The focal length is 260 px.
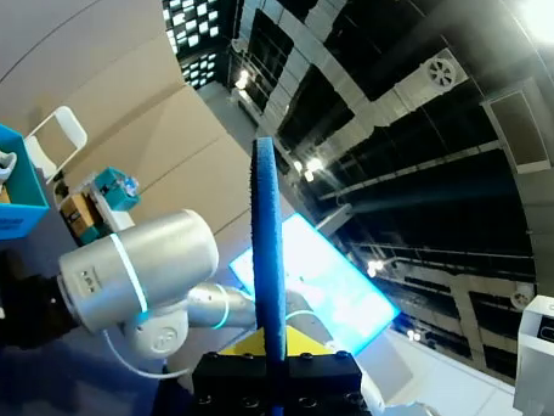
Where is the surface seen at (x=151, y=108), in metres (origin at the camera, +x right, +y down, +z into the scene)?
(-1.352, -1.092, 2.404)

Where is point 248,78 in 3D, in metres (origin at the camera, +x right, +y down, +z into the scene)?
(-0.865, -3.916, 7.043)

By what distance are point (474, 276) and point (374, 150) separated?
143.10 inches

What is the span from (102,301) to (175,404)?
0.82m

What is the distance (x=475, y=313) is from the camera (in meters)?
4.59

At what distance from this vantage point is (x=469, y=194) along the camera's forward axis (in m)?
3.66

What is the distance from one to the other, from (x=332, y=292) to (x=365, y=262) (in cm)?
712.4

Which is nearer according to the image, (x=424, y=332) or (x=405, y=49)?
(x=405, y=49)

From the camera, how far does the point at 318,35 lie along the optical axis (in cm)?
421.3

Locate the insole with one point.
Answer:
(265, 246)

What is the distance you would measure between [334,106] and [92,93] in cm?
467.9

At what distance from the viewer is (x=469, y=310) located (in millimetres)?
4766

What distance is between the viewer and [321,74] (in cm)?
493.6

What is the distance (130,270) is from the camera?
8.85 inches

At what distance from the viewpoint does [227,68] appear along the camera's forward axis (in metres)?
7.67

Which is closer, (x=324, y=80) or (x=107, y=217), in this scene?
(x=107, y=217)

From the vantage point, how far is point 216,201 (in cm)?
219.9

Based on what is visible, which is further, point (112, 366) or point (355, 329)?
point (355, 329)
